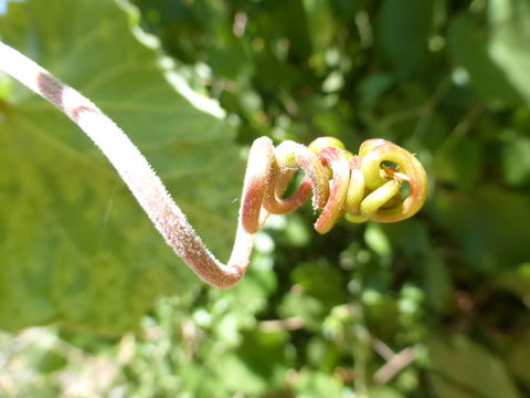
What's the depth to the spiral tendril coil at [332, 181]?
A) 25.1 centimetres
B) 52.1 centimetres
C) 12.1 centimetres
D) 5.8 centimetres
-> C)
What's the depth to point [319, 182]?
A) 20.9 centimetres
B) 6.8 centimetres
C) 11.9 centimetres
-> C)
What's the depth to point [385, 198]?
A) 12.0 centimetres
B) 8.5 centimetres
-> A)
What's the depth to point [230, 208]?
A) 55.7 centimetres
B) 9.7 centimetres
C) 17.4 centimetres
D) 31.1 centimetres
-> C)
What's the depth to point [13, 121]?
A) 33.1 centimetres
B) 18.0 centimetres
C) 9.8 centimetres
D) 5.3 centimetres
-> B)
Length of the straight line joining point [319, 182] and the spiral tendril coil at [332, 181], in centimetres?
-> 0.3 centimetres
